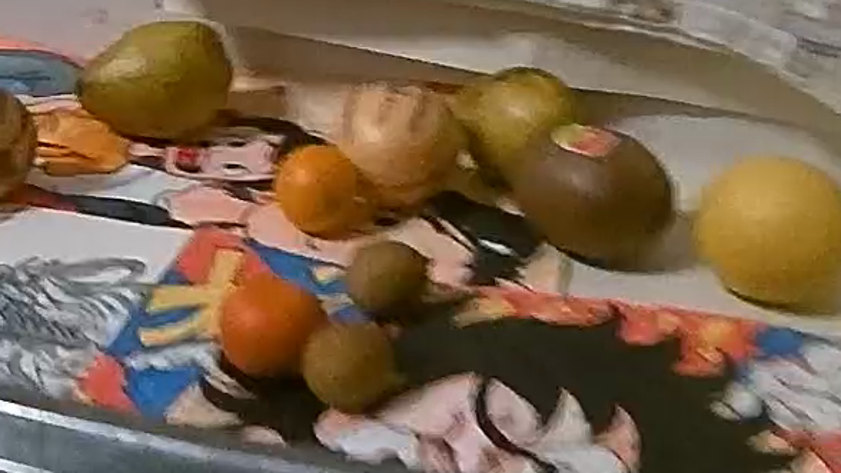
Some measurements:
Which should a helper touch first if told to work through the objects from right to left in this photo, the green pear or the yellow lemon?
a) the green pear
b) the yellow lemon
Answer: b
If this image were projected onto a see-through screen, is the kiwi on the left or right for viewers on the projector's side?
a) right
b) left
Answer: a
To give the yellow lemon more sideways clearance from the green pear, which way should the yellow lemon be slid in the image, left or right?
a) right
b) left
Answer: a
